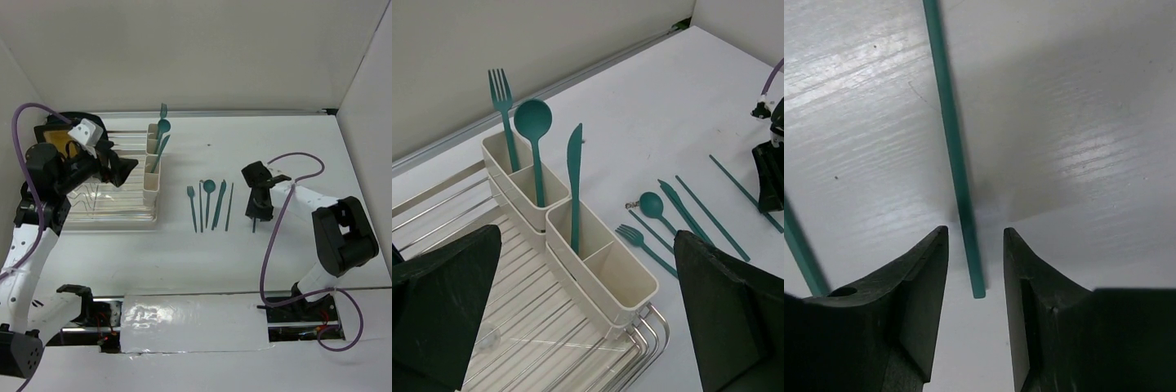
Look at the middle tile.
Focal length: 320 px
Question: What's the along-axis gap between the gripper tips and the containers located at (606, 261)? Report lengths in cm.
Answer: around 8.1 centimeters

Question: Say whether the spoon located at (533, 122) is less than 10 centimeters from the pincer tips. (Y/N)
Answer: N

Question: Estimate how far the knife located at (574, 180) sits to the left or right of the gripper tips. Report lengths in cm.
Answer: left: 2.0 centimeters

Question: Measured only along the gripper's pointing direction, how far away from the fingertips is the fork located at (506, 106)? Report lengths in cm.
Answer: around 24.3 centimeters

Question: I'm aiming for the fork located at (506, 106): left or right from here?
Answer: left

